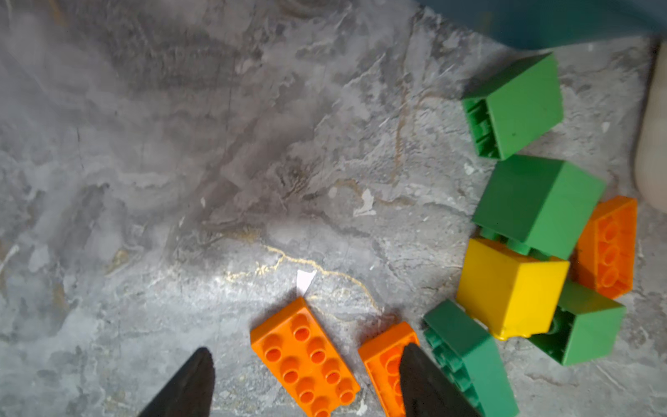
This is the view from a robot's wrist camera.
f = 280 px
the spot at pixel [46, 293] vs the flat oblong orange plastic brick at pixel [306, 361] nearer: spot at pixel [46, 293]
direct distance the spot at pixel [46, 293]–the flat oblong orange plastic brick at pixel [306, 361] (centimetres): 11.9
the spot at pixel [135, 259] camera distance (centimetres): 11.2
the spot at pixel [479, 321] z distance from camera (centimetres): 17.9
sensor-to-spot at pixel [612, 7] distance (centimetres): 8.1
